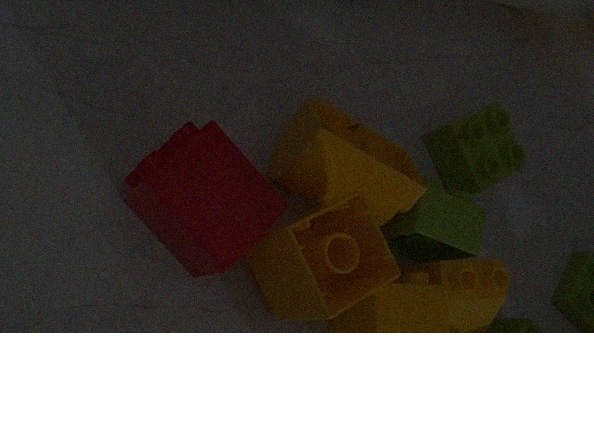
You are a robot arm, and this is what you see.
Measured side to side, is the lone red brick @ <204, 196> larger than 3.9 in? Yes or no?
No.
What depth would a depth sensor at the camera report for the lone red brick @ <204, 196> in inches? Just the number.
7
